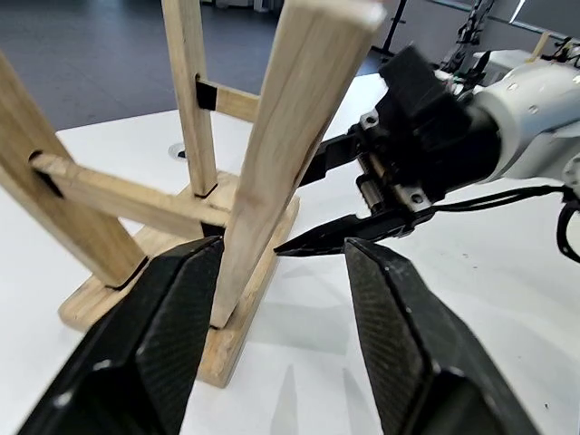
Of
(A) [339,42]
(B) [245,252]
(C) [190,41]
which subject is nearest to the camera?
(A) [339,42]

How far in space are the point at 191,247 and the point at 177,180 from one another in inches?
13.36

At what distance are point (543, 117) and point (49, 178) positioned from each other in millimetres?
275

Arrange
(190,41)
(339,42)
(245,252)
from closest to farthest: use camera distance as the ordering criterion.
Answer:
(339,42)
(245,252)
(190,41)

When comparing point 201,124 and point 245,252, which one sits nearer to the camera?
point 245,252

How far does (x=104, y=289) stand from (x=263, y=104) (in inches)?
8.99

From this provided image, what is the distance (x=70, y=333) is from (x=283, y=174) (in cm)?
23.5

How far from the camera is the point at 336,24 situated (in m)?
0.065

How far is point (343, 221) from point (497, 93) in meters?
0.115

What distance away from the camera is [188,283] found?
2.84 inches

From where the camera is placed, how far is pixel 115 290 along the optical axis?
0.234 m

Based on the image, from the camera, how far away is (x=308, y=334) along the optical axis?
0.256 meters

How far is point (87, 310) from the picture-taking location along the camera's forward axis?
21.8 cm

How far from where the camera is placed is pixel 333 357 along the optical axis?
247 millimetres

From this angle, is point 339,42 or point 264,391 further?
point 264,391

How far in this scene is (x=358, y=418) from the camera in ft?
0.709

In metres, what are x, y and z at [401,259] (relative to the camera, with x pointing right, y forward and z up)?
(0.030, 0.073, -0.007)

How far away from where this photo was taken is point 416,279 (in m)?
0.067

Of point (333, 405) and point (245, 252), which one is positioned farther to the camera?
point (333, 405)

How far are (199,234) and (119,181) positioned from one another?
50mm

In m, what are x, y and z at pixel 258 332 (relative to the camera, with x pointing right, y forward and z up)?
(-0.029, 0.249, -0.091)

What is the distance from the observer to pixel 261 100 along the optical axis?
0.082 metres

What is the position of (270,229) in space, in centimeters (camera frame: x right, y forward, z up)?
(-0.9, 11.9, 0.1)
